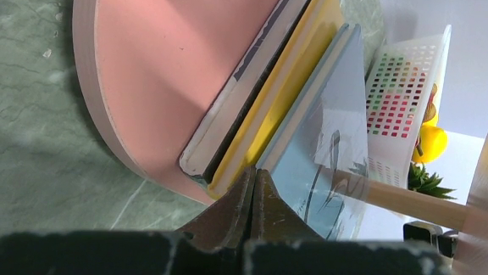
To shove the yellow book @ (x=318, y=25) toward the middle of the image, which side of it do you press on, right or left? right
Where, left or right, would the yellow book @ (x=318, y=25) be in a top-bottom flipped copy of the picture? right
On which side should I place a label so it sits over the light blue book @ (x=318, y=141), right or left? right
